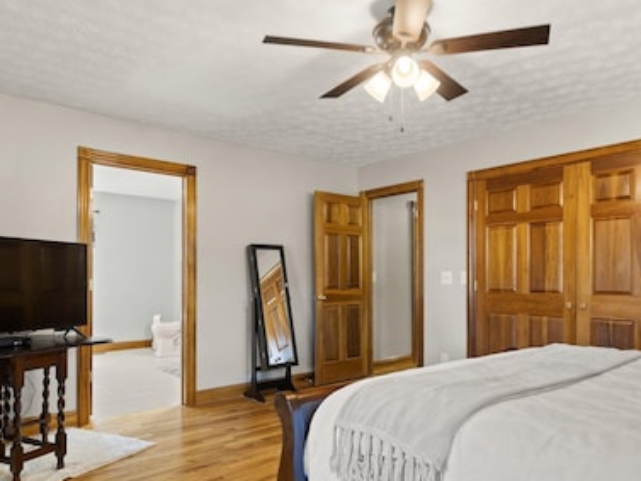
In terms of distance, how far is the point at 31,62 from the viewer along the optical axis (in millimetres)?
3210

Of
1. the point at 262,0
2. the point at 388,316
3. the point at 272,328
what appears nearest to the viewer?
the point at 262,0

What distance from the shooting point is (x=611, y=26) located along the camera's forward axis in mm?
2559

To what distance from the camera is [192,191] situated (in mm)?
4678

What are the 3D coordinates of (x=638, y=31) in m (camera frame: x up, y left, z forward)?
(1.10, -1.69, 2.60)

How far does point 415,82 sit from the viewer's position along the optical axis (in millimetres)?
2567

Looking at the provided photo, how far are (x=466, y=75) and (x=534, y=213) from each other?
1533mm

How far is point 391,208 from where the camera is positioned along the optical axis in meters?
6.45

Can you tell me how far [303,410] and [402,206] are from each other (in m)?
5.08

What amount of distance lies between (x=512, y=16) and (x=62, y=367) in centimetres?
322

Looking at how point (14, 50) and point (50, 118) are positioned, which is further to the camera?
point (50, 118)

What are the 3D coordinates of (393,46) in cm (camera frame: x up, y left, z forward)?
(93, -37, 246)

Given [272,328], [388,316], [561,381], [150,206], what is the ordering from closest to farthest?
[561,381], [272,328], [388,316], [150,206]

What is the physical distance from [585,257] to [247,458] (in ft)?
9.76

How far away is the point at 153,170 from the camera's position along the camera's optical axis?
4.51m

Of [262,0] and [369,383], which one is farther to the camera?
[262,0]

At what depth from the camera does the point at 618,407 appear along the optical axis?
4.56 feet

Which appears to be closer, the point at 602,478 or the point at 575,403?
the point at 602,478

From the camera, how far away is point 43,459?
318 cm

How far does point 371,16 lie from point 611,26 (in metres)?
1.26

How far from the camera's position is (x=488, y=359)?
210cm

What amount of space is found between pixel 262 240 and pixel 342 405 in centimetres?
362

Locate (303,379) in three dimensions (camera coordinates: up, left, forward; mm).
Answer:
(-1538, 173, 5285)
